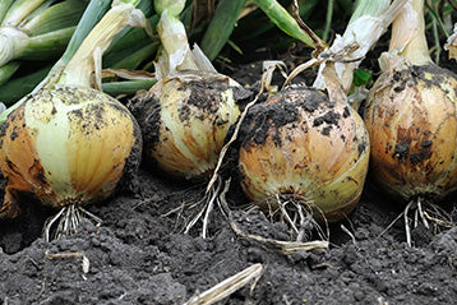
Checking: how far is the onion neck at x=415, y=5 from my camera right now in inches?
29.3
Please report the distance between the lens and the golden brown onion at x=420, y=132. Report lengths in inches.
26.1
